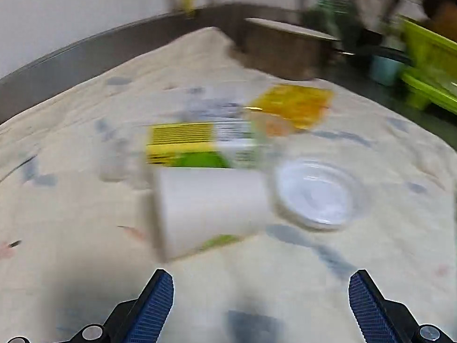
[request] Consider the quilted cloth at (14, 241). Is the white paper cup at (202, 205) to its right or its left in the image?
[reply] right
[request] The gripper's maximum opening is 0.1 m. Is the white paper cup at (202, 205) narrow enough to go between the fingers? True or false?
[reply] true
